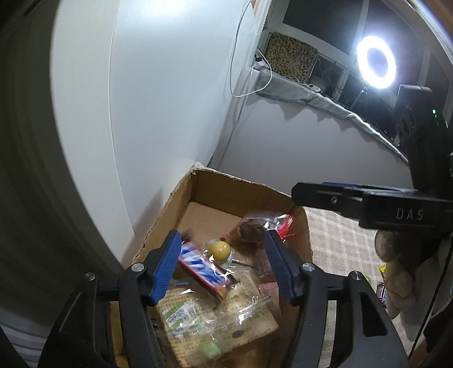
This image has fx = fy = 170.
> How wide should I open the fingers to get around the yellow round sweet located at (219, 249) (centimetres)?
2.4 centimetres
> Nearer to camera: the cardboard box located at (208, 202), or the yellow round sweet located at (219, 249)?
the yellow round sweet
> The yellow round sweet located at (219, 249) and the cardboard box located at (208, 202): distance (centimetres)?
8.4 centimetres
